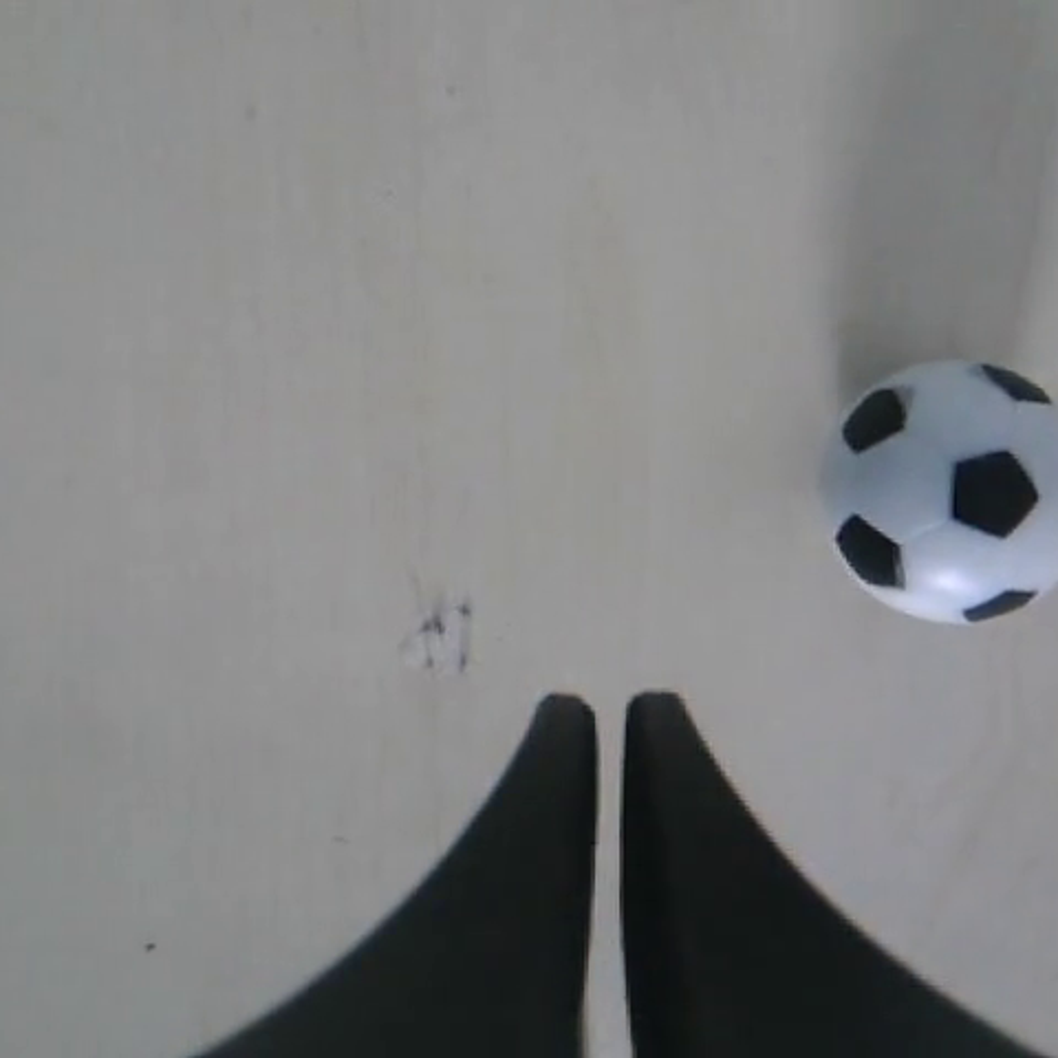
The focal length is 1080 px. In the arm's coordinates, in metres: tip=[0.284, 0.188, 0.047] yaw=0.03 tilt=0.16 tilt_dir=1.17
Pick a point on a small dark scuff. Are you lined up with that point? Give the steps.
Small dark scuff: at (439, 635)
Going straight down, the gripper lands at: (593, 619)
Error right in the image ≈ -0.024 m
Error up in the image ≈ -0.002 m
Image right, in the arm's axes = (cos(yaw), sin(yaw)) = (cos(0.03), sin(0.03)) = (1.000, 0.030)
Image up, in the arm's axes = (-sin(yaw), cos(yaw)) = (-0.030, 1.000)
Move = error right × image right + error up × image up = -0.024 × (1.000, 0.030) + (-0.002) × (-0.030, 1.000) = (-0.024, -0.003) m
Target = tip + move = (0.284, 0.188) + (-0.024, -0.003) = (0.260, 0.185) m
Length of the move = √((-0.024)² + (-0.003)²) = 0.024 m
Lined up (within 0.02 m)? 0.024 ≥ 0.02, so no
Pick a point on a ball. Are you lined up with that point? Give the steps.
Ball: at (957, 492)
Going straight down, the gripper lands at: (593, 619)
Error right in the image ≈ 0.042 m
Error up in the image ≈ 0.029 m
Image right, in the arm's axes = (cos(yaw), sin(yaw)) = (cos(0.03), sin(0.03)) = (1.000, 0.030)
Image up, in the arm's axes = (-sin(yaw), cos(yaw)) = (-0.030, 1.000)
Move = error right × image right + error up × image up = 0.042 × (1.000, 0.030) + 0.029 × (-0.030, 1.000) = (0.041, 0.030) m
Target = tip + move = (0.284, 0.188) + (0.041, 0.030) = (0.325, 0.218) m
Length of the move = √(0.041² + 0.030²) = 0.051 m
Lined up (within 0.02 m)? 0.051 ≥ 0.02, so no
